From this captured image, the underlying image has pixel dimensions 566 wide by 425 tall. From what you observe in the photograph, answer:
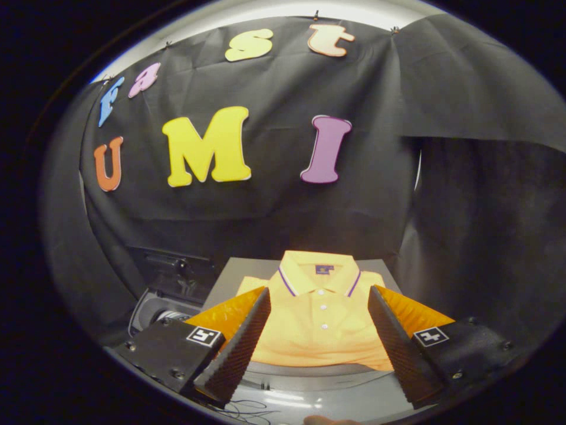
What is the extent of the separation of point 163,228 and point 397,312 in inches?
38.01

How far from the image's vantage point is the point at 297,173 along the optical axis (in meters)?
0.671

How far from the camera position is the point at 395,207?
620 millimetres

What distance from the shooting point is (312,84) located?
53.0cm

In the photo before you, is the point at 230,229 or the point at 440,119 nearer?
the point at 440,119

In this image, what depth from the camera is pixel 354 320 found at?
22.8cm

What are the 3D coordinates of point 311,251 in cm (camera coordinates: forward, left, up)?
(80.2, -11.7, -19.5)

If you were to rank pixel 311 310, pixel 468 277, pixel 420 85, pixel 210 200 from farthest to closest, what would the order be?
pixel 210 200 → pixel 420 85 → pixel 468 277 → pixel 311 310

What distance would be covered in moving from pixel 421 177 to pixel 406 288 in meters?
0.495

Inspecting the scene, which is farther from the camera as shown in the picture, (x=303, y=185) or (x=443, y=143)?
(x=303, y=185)

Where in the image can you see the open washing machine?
(167, 295)

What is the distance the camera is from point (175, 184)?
691 mm

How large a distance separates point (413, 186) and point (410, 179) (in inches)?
1.31

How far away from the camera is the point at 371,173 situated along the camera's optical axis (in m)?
0.626

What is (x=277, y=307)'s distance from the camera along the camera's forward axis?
0.280 m

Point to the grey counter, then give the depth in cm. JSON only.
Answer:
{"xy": [223, 280], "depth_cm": 38.1}

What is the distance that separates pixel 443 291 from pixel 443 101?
703mm

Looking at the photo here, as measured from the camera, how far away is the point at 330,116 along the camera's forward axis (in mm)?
575

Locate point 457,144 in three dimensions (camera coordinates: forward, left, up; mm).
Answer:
(347, -501, 243)

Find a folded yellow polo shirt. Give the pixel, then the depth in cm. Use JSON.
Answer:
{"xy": [318, 321], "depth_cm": 23.8}
